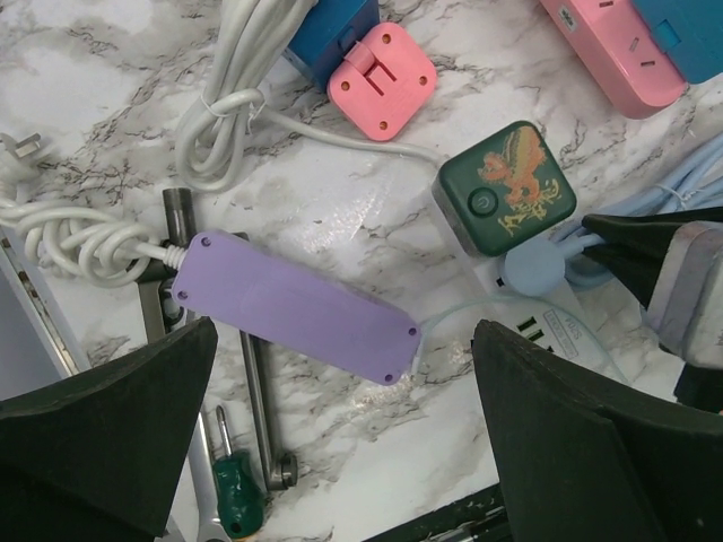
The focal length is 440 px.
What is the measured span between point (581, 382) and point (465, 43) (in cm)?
29.1

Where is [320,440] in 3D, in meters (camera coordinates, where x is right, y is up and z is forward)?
(-0.034, -0.128, 0.344)

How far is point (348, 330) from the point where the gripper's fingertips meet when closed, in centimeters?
14.2

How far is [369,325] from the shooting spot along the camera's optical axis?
29.3 centimetres

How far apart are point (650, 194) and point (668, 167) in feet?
0.072

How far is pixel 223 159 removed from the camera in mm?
301

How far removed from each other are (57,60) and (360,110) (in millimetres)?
244

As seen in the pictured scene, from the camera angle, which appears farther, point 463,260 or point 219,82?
point 463,260

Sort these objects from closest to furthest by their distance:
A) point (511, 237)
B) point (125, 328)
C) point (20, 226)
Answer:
1. point (511, 237)
2. point (20, 226)
3. point (125, 328)

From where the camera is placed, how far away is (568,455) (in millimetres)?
82

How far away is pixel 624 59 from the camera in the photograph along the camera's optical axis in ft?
0.833

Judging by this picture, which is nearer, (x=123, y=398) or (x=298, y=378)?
(x=123, y=398)

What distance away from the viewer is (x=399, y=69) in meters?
0.290

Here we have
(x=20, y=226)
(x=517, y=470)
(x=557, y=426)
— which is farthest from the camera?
(x=20, y=226)

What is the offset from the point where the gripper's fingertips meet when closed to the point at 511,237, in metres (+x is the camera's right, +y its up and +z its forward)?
(0.082, 0.039, 0.080)

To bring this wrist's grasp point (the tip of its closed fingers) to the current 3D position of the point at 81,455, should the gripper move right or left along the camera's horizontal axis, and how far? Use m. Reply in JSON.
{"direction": "left", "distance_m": 0.044}

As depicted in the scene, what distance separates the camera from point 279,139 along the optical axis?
32.8 cm

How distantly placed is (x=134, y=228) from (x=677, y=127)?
1.208 ft

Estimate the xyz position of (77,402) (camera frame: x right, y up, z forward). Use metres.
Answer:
(-0.052, -0.023, 0.080)

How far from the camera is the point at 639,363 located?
320 millimetres

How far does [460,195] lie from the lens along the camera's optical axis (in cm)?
23.0

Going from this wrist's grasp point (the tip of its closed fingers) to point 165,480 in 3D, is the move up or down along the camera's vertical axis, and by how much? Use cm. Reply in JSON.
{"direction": "down", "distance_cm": 3.3}

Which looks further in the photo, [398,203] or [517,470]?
[398,203]

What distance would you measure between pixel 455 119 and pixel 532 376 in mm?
259

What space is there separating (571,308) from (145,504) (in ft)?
0.882

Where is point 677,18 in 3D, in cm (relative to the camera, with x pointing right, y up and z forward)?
(16.0, 13.2, 22.5)

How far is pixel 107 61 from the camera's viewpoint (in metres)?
0.333
